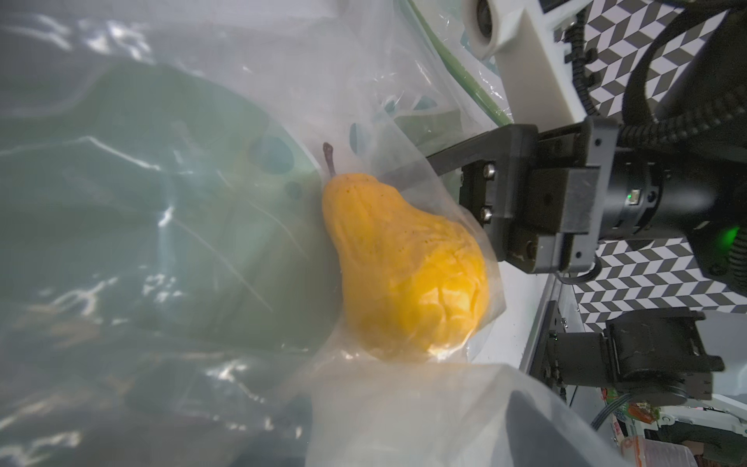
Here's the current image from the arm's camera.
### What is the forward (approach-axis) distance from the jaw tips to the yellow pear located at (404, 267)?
1.7 centimeters.

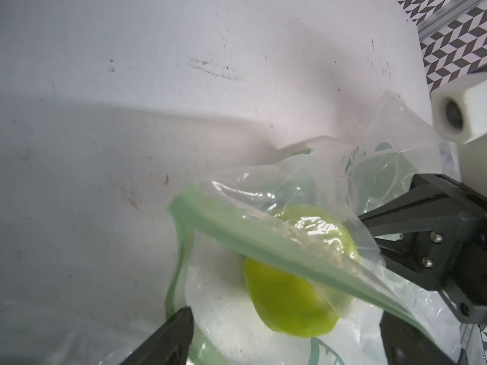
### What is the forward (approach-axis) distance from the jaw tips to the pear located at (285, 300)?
1.5 centimeters.

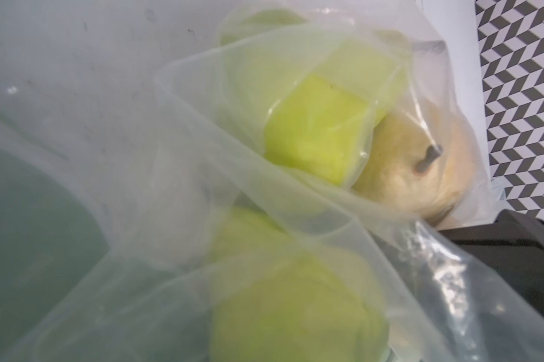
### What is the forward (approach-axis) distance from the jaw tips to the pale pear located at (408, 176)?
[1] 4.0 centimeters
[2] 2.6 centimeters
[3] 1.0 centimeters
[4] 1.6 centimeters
1

